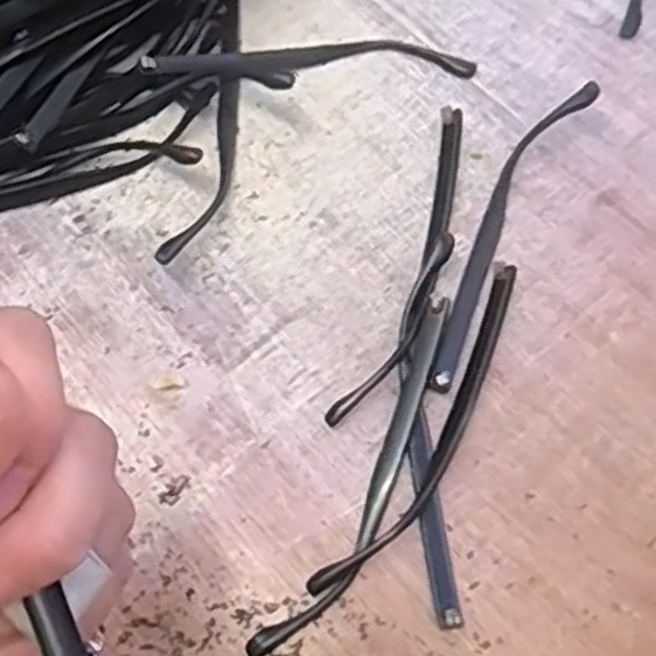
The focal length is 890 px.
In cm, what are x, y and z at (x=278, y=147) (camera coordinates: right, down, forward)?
(-2.0, -7.4, 36.5)

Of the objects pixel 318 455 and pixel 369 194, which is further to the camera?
pixel 369 194

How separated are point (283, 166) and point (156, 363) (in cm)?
9.6

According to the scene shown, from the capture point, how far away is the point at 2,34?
345 mm

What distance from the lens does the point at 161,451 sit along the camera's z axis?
0.319m

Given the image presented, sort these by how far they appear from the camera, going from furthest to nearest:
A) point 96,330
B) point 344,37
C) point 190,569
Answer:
point 344,37, point 96,330, point 190,569

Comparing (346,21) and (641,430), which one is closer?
(641,430)

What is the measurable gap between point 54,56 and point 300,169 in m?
0.107

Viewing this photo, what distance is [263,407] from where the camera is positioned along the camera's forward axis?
1.066ft

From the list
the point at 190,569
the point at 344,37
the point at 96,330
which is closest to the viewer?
the point at 190,569

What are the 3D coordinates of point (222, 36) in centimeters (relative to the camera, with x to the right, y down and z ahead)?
(-4.5, -12.4, 37.6)

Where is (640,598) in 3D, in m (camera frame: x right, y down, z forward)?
(0.103, 0.089, 0.299)

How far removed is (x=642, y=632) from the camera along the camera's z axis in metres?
0.295

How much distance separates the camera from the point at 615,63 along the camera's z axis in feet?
1.244

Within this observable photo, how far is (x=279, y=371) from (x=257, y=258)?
0.048m

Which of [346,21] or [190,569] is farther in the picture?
[346,21]

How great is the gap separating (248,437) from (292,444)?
0.053ft

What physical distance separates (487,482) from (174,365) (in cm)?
12.1

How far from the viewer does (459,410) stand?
1.053ft

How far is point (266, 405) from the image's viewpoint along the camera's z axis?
32.5cm

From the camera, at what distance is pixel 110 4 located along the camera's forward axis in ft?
1.132

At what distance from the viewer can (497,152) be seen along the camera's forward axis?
1.191ft

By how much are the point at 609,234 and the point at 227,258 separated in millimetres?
149
